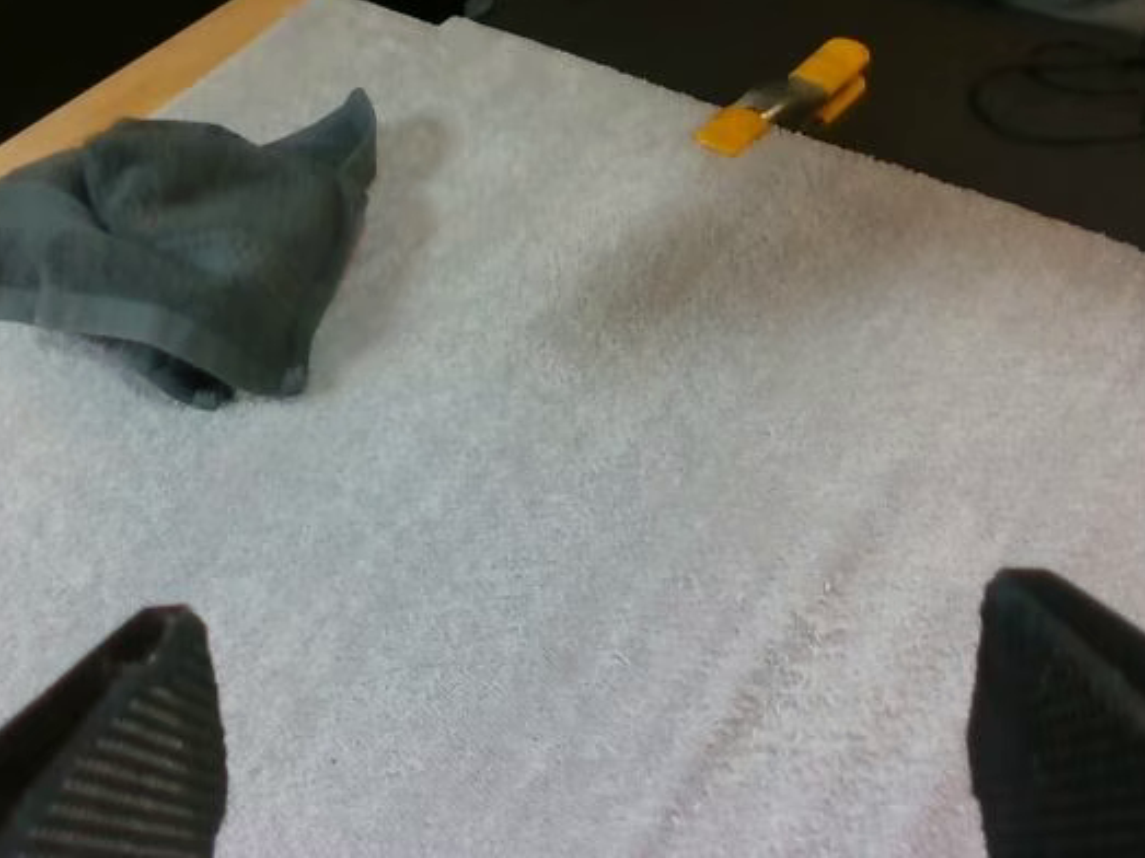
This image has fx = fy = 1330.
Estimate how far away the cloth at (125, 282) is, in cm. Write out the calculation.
True size ≈ 10.7 cm
Endpoints: (106, 132), (137, 369)
Size in the image = sqrt((137 - 106)^2 + (369 - 132)^2) = 239 px
Distance from the camera = focal length * true size / size in the image = 1330 * 10.7 / 239 = 59.5 cm
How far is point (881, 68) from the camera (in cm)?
108.4
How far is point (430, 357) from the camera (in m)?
0.56
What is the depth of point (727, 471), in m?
0.51
